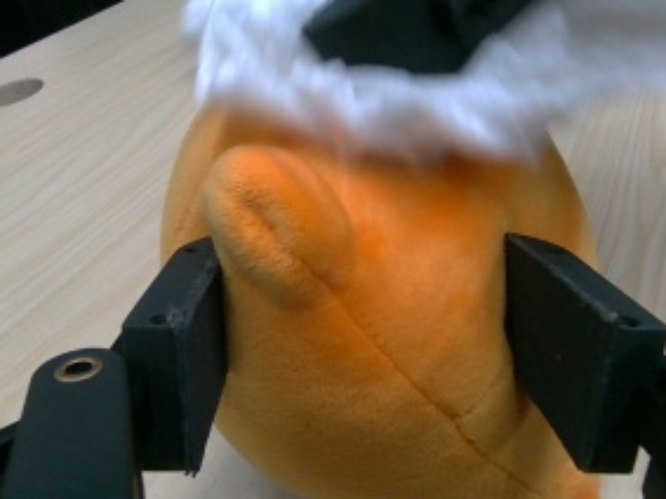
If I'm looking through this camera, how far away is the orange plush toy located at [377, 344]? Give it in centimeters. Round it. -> 8
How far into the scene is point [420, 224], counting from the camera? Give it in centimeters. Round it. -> 8
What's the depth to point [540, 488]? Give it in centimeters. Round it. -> 9
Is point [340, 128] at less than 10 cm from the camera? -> yep
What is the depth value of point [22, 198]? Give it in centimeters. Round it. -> 28
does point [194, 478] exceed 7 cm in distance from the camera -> yep
